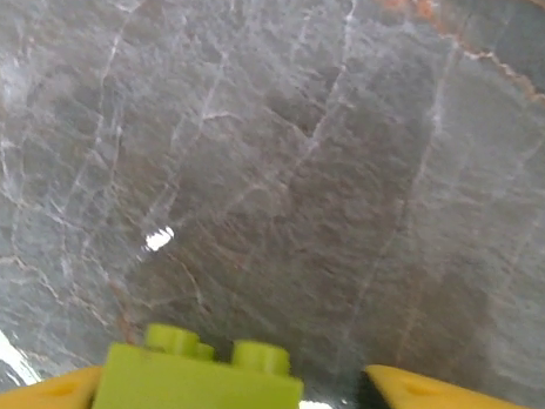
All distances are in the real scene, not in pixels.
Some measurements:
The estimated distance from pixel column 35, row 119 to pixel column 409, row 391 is 3.6 in.
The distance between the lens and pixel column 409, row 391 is 3.1 in.
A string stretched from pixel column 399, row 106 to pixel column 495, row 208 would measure 1.0 in.
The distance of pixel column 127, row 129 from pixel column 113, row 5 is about 1.0 in.
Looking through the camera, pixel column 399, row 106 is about 3.3 in away.
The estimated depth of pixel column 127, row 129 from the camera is 3.6 in.
